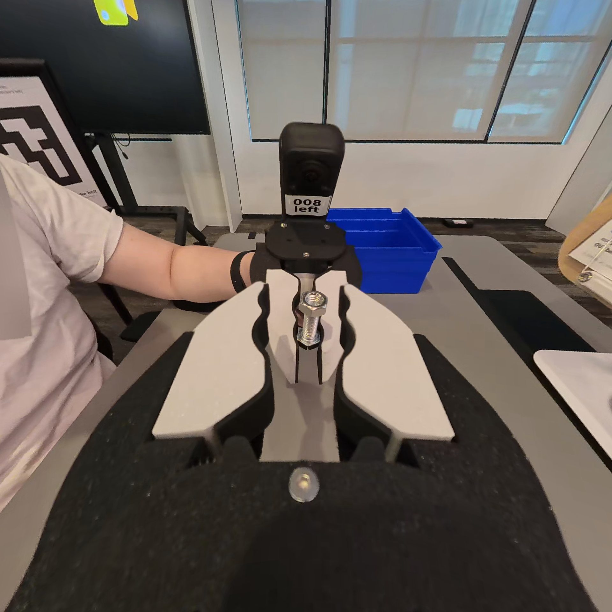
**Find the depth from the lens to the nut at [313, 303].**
About 15.6cm.

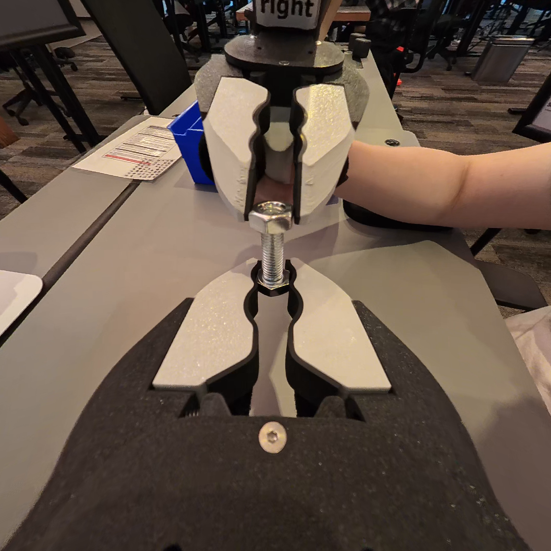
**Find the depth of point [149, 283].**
About 31.0cm.

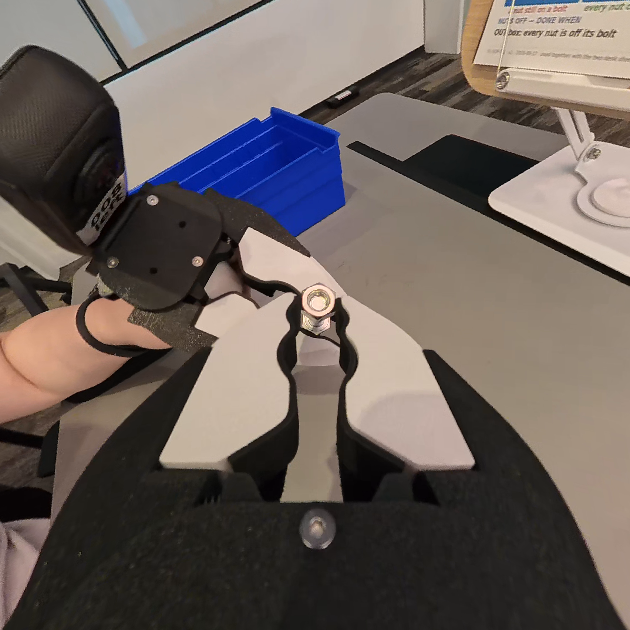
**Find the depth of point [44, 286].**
About 162.4cm.

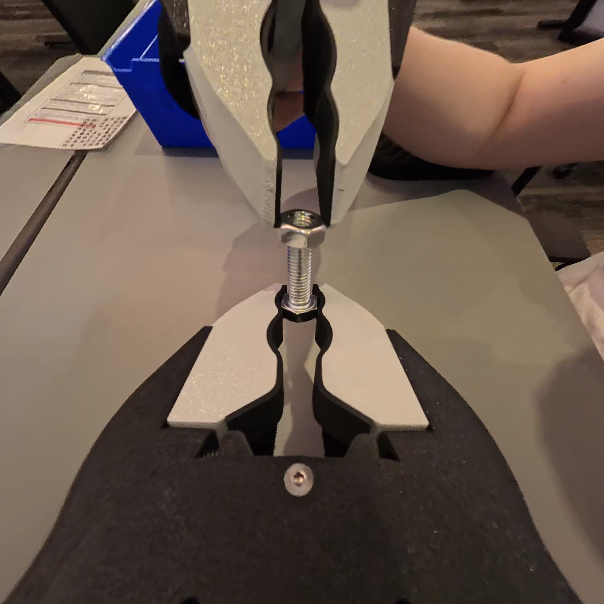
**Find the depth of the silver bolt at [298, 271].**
About 10.0cm.

